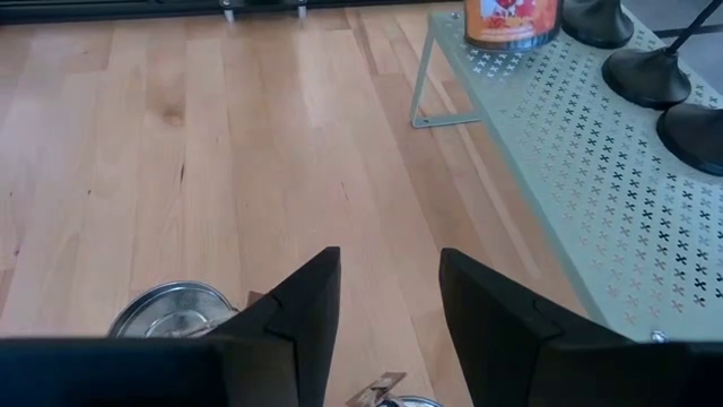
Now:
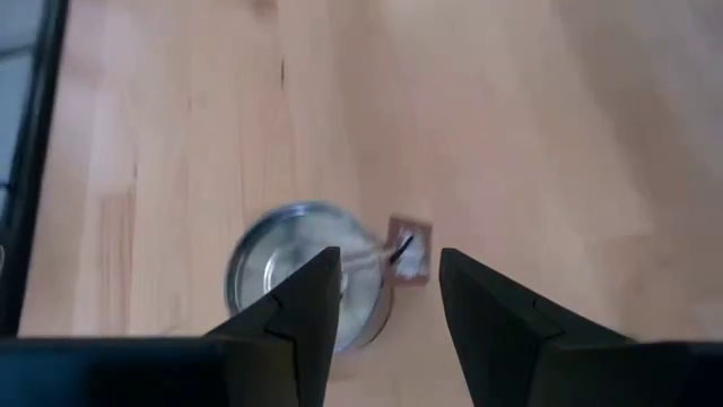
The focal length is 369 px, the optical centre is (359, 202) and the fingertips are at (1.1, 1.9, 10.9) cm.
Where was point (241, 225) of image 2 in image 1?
[125, 301]
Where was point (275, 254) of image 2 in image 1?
[155, 323]
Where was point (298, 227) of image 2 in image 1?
[176, 300]
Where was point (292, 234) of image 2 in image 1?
[170, 305]
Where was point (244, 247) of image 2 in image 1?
[123, 318]
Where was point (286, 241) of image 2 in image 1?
[165, 311]
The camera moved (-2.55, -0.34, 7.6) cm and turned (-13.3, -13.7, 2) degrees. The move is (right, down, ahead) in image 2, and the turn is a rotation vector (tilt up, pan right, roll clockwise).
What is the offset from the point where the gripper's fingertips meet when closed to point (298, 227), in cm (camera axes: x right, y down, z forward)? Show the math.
Same point in image 1: (176, 300)
Lens distortion: small, but the parallax is too slight for a reliable depth
Depth by eye ~ 18.6 cm
Right of the camera = (x - centre x) * depth / focal length = (298 - 359) * 18.6 / 369 = -3.1 cm
Down from the camera = (y - centre y) * depth / focal length = (227 - 202) * 18.6 / 369 = 1.3 cm
From the fingertips = (right, down, depth) - fingertips = (-3.1, 1.3, 18.6) - (1.1, 1.9, 10.9) = (-4.2, -0.6, 7.7) cm
Between the fingers? no
